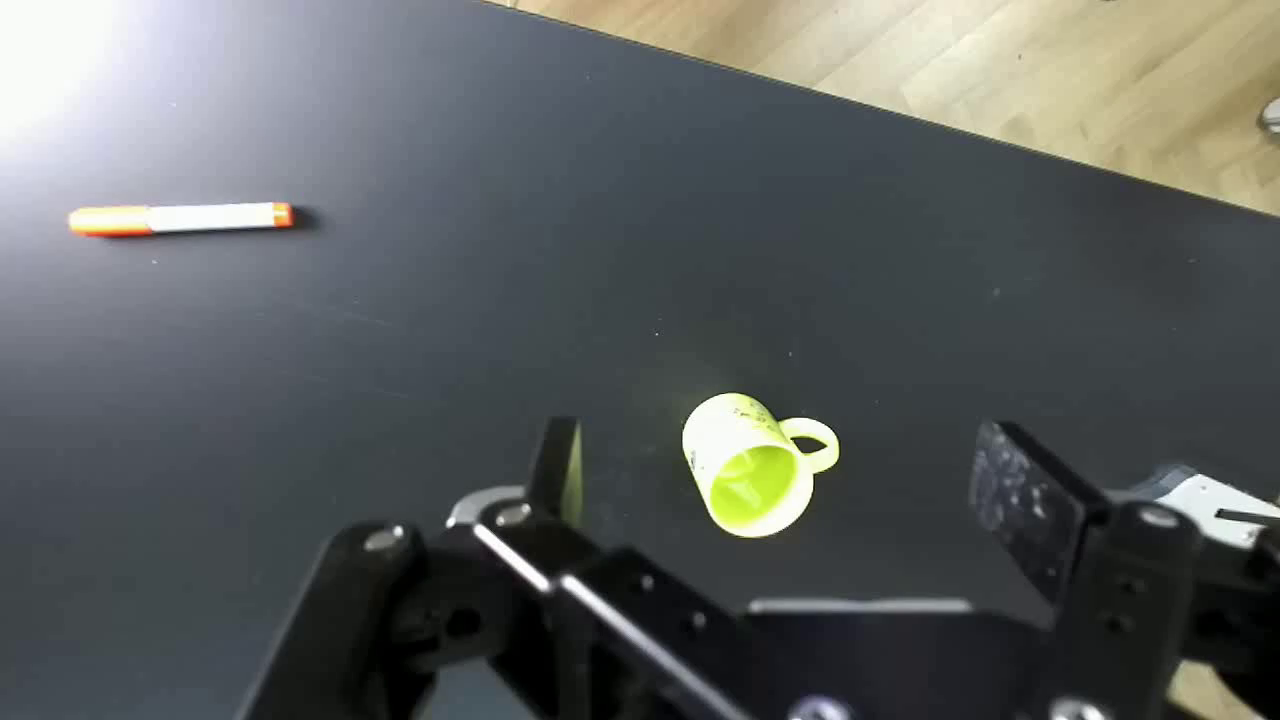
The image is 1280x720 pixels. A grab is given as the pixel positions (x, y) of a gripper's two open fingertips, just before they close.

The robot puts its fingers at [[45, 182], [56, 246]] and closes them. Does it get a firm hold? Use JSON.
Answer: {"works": false, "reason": "misses"}

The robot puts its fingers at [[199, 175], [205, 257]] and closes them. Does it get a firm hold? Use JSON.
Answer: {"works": true}

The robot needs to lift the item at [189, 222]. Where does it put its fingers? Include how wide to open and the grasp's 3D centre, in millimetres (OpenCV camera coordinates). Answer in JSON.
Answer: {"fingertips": [[180, 190], [193, 245]], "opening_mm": 39, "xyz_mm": [-322, -103, 519]}

